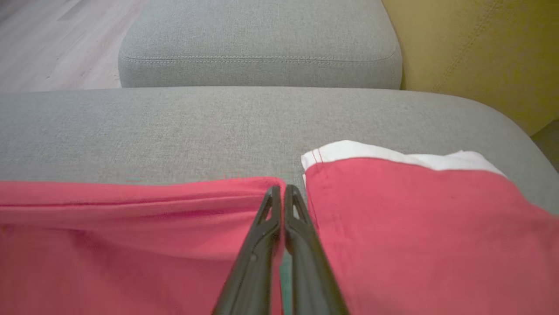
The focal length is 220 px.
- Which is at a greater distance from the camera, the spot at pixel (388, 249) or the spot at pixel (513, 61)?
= spot at pixel (513, 61)
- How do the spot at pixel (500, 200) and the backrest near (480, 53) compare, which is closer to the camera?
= spot at pixel (500, 200)
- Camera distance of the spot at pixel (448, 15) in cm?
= 30.9
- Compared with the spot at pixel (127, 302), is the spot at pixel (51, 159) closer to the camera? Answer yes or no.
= No
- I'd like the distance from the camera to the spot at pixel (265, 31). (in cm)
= 36.5
